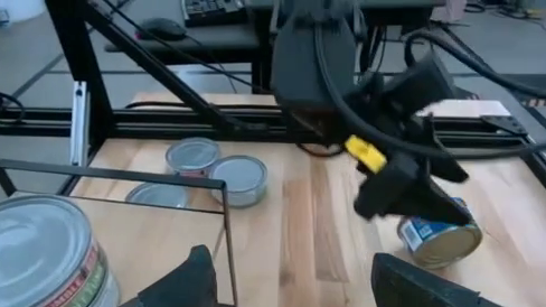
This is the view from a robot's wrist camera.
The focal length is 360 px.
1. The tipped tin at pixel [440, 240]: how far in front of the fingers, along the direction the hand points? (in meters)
~0.266 m.
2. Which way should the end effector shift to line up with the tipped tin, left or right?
Right.
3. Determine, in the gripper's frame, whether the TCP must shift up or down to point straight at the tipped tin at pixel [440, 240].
Down.
